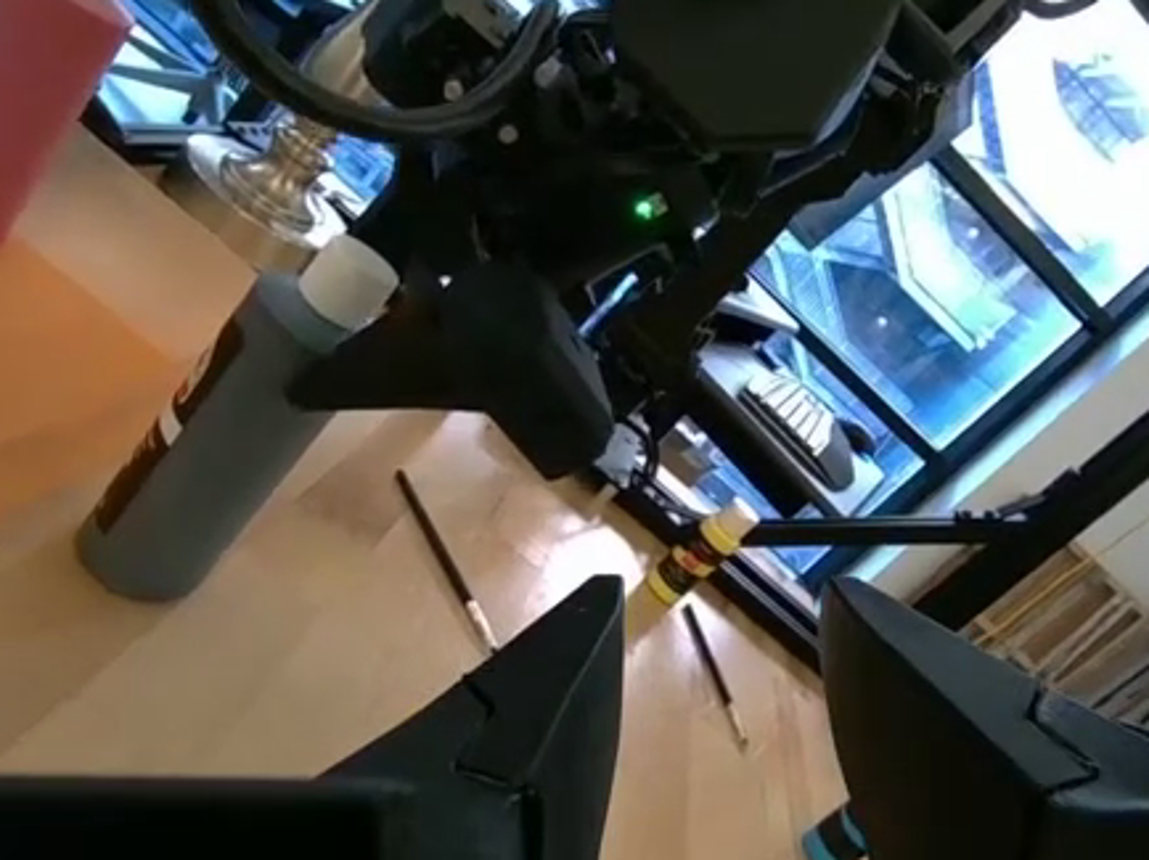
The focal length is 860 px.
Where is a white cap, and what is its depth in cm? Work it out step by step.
Position in the image: (348, 281)
Edge pixels: (319, 313), (377, 255)
Apparent size = sqrt((377 - 319)^2 + (313 - 255)^2) = 82 px
Real size: about 2.9 cm
Distance = focal length * real size / apparent size = 860 * 2.9 / 82 = 30.4 cm
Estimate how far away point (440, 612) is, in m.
0.47
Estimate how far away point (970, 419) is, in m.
3.66
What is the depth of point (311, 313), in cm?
29.8
